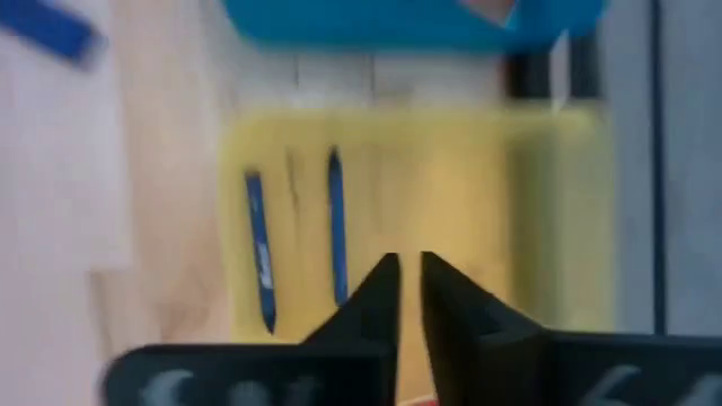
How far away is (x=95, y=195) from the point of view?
0.573 ft

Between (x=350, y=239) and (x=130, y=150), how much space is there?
12.2 centimetres

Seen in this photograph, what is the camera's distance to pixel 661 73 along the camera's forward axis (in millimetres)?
303

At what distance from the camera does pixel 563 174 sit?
213mm

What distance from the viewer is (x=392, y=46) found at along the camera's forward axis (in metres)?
0.216

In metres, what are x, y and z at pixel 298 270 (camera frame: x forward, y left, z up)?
(0.207, 0.038, -0.036)

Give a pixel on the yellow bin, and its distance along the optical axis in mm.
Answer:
(407,179), 225 mm

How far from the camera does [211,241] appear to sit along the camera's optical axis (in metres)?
0.192

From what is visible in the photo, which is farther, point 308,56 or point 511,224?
point 511,224

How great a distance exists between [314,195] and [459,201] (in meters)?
0.094

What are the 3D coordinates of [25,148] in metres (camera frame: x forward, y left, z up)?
(0.165, 0.155, 0.027)

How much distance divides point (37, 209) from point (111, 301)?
5.4 cm

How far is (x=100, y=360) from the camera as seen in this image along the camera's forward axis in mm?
178

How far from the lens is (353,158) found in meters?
0.215

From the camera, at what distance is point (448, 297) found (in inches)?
2.85

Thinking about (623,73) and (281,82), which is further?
(623,73)

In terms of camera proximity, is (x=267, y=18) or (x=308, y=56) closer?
(x=267, y=18)
